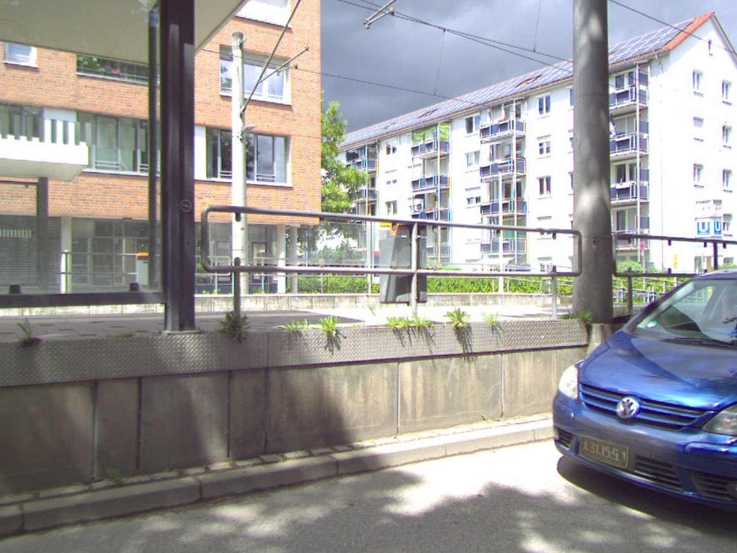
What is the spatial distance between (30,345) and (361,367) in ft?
7.96

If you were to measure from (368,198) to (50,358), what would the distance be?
2230 inches

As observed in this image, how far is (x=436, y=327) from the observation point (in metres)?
5.36

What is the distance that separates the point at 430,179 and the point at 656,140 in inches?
693

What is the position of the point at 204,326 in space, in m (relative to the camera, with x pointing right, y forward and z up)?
(-1.27, 4.68, -0.38)

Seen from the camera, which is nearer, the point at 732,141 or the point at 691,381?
the point at 691,381

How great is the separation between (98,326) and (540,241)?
41982mm

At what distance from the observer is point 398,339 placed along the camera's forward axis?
5140 mm

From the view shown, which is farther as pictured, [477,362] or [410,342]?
[477,362]

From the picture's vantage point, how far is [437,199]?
171 ft

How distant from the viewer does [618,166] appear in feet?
132

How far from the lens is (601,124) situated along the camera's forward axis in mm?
6628

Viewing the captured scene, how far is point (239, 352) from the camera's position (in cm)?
434

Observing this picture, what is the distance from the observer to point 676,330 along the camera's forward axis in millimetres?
5103

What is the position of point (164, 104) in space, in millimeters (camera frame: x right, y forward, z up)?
(-1403, 4117, 1136)

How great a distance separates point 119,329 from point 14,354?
2.99 feet

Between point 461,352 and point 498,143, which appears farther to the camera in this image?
point 498,143

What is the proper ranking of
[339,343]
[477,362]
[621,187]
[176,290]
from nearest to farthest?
1. [176,290]
2. [339,343]
3. [477,362]
4. [621,187]

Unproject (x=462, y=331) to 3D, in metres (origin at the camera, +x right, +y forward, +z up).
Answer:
(0.83, 5.50, -0.47)

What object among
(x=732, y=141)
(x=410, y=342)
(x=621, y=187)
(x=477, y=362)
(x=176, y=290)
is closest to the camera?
(x=176, y=290)

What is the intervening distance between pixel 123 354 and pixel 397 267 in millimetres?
2360

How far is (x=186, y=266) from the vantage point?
4205mm

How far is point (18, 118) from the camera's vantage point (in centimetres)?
367
